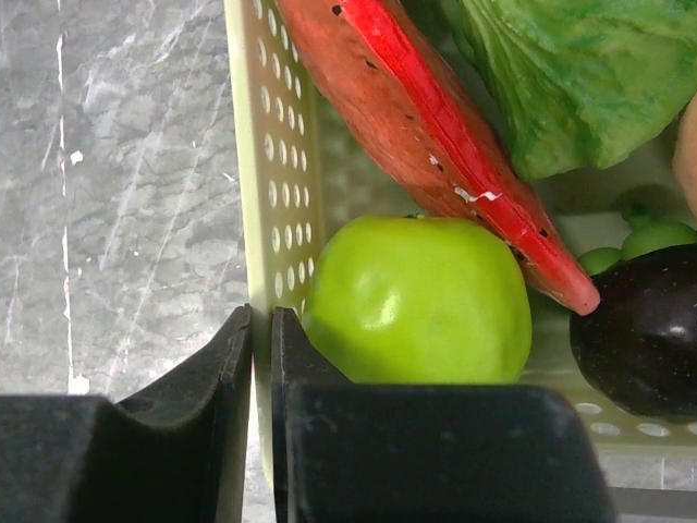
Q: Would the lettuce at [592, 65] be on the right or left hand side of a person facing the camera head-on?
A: left
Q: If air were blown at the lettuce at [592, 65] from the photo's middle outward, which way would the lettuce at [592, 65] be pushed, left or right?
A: right
